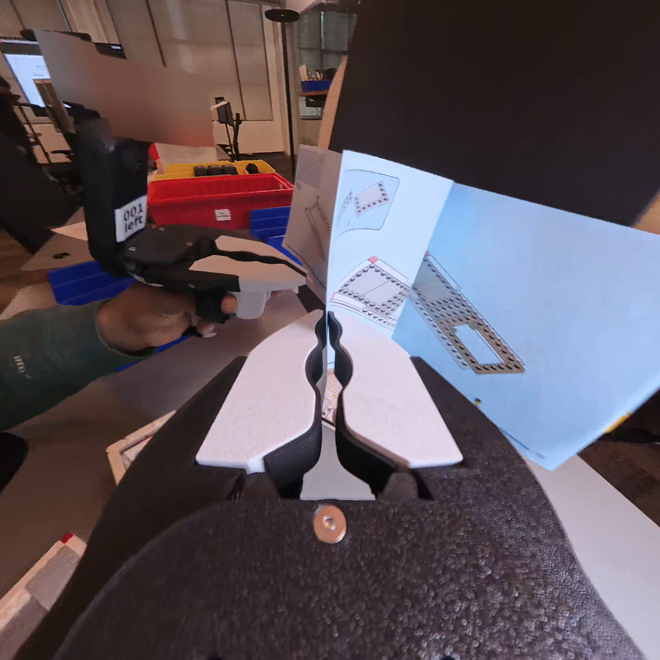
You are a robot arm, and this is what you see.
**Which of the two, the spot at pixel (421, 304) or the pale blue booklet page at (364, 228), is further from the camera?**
The spot at pixel (421, 304)

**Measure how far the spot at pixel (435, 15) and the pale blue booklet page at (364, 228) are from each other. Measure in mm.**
Around 183 mm

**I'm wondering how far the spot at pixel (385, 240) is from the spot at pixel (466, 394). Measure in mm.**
Around 114 mm

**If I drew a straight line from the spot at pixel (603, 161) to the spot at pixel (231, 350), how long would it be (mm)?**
Around 463 mm

